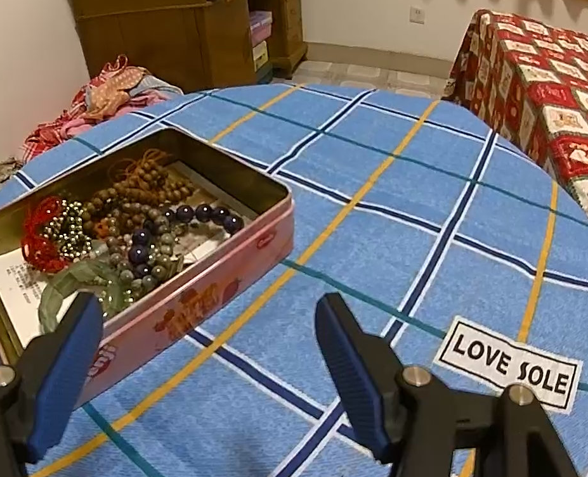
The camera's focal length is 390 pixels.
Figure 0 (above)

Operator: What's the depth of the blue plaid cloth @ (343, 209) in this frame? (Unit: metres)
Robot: 0.297 m
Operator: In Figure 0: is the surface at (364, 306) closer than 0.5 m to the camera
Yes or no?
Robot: yes
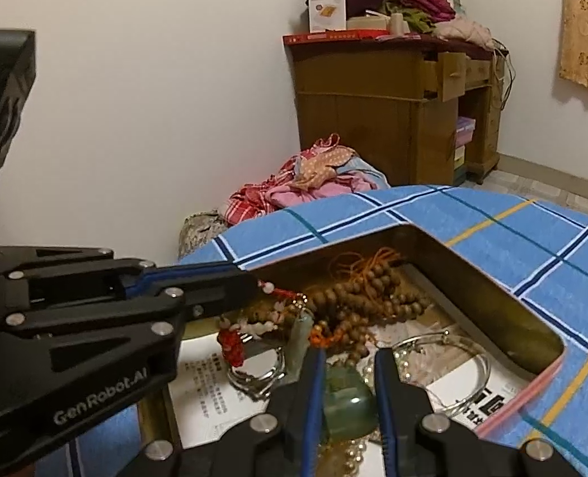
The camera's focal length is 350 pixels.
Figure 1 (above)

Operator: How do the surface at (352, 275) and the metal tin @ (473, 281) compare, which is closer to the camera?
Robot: the metal tin @ (473, 281)
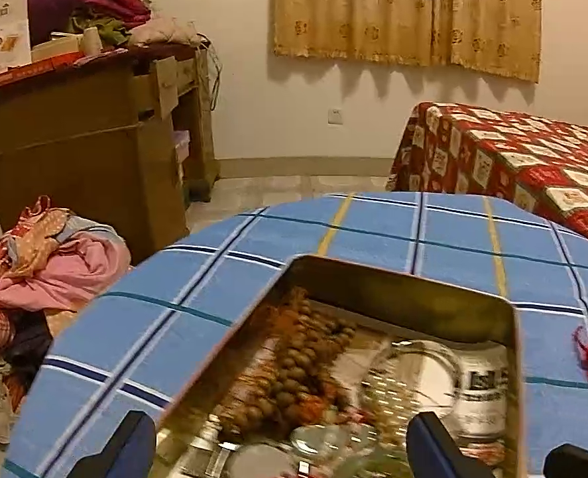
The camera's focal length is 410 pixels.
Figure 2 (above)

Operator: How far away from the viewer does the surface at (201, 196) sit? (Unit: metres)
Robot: 2.055 m
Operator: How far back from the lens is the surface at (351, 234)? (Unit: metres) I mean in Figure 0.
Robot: 0.279 m
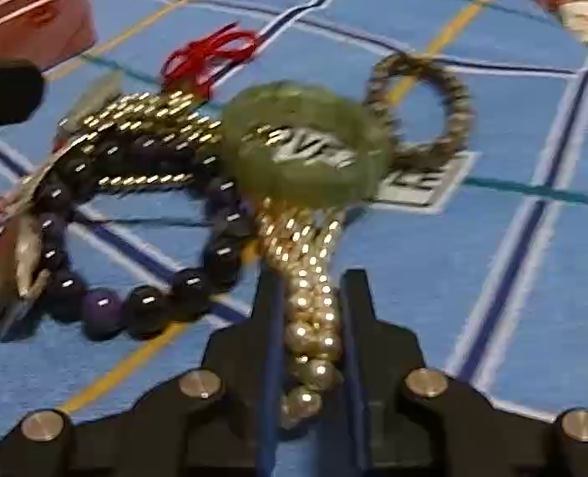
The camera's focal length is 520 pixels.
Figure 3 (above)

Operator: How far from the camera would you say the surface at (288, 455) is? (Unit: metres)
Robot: 0.112 m
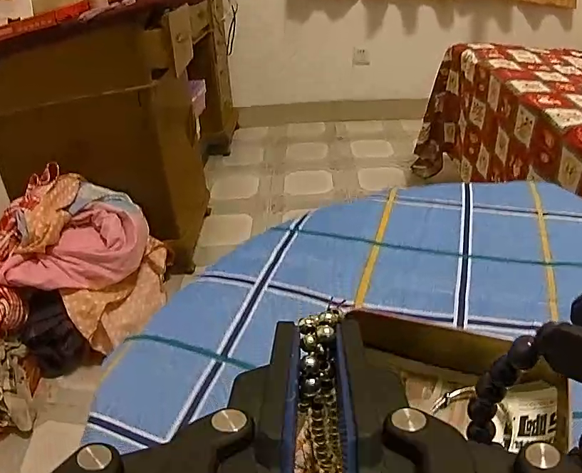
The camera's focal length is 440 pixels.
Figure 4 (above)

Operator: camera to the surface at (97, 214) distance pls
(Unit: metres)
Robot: 1.066 m
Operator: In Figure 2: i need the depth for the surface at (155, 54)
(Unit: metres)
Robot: 1.034 m
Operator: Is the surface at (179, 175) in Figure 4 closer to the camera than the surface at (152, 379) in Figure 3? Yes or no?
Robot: no
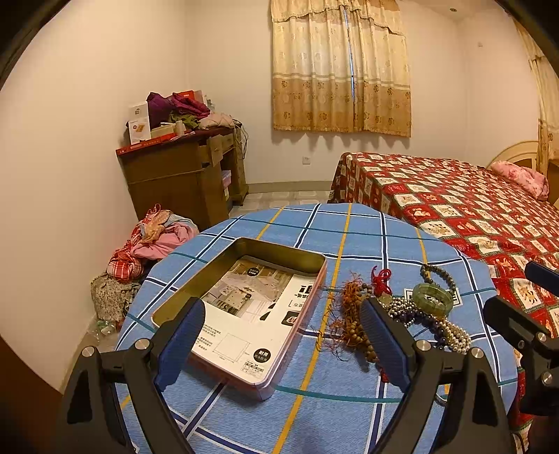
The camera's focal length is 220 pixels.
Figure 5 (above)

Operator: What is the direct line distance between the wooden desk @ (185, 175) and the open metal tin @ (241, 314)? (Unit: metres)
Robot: 1.087 m
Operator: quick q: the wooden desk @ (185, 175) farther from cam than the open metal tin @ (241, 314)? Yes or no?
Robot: yes
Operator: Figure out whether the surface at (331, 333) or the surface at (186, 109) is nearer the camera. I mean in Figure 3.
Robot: the surface at (331, 333)
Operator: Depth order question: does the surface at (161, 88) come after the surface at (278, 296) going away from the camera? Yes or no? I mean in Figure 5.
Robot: yes
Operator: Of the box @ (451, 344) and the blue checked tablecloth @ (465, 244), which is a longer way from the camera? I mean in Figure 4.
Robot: the blue checked tablecloth
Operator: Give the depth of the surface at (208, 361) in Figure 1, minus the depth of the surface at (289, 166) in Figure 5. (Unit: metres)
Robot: -2.026 m
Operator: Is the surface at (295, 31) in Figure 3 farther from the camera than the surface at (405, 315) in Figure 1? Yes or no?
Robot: yes
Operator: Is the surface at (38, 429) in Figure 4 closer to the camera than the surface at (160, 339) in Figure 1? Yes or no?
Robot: no
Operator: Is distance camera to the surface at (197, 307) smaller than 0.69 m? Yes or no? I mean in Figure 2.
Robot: yes
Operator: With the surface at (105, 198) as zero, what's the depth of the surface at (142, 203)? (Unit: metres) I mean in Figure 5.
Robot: 0.272 m
